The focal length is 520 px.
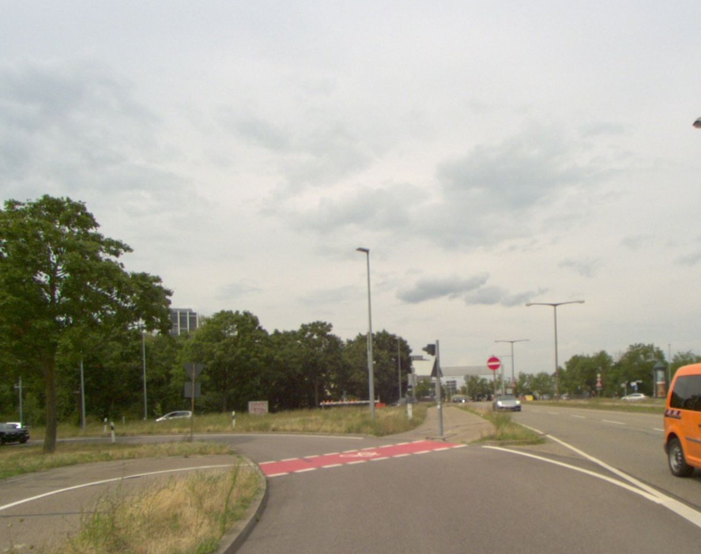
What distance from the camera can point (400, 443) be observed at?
59.5 feet

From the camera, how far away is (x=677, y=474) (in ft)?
23.7

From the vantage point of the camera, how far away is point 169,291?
82.8 feet

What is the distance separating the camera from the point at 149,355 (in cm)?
6268

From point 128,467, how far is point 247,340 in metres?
45.9

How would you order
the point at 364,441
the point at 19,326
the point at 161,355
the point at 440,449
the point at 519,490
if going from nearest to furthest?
the point at 519,490, the point at 440,449, the point at 364,441, the point at 19,326, the point at 161,355

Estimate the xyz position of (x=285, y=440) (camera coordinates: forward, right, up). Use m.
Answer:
(24.58, -3.11, -7.76)

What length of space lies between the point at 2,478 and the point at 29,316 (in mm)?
10785

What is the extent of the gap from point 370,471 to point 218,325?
51.3m

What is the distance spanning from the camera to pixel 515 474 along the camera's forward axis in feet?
32.5

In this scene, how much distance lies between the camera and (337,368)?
230ft

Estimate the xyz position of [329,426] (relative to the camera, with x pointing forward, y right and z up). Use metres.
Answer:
(26.83, -1.07, -7.75)

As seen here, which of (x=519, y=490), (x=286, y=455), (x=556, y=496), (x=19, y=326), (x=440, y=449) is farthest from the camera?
(x=19, y=326)

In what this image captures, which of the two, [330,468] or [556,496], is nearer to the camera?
[556,496]

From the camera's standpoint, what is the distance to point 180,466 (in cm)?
1455

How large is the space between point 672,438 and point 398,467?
673 cm

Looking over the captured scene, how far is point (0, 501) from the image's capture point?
936 cm

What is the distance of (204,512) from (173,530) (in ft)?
2.02

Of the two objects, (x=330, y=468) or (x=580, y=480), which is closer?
(x=580, y=480)

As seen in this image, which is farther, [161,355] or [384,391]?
[384,391]

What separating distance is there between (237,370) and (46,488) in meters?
51.4

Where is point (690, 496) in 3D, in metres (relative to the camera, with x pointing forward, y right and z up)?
(6.82, 5.08, -3.16)

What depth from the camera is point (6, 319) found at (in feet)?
65.7
